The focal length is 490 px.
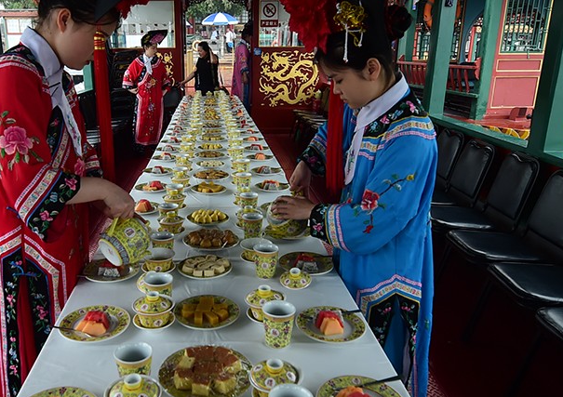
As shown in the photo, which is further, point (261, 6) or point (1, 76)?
point (261, 6)

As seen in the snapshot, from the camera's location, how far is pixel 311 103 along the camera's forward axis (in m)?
11.2

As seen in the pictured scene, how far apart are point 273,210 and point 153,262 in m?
0.54

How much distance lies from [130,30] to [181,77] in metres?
3.00

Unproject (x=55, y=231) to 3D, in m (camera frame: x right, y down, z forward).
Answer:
(-0.87, 0.12, 1.74)

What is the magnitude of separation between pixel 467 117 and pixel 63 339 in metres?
11.4

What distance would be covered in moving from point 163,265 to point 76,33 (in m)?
0.93

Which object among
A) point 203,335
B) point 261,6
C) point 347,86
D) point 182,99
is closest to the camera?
point 203,335

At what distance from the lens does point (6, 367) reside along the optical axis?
176cm

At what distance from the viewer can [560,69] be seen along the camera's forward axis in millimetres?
4273

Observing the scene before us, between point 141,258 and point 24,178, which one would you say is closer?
point 24,178

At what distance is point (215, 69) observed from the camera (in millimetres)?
10566

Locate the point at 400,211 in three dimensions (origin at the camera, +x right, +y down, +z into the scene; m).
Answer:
(0.39, 0.05, 1.74)

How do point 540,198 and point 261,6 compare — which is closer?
point 540,198

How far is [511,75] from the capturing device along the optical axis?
11.0 m

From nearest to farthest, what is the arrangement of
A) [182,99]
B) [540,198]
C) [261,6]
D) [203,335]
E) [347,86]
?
[203,335], [347,86], [540,198], [182,99], [261,6]

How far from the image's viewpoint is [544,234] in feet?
11.7

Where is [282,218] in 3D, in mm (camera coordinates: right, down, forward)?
(-13, 88, 2156)

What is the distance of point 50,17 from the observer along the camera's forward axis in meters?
1.67

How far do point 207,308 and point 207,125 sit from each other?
4.22 meters

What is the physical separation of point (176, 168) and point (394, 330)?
2196 mm

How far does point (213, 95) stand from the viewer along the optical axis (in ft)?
30.3

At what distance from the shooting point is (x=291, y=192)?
2692 millimetres
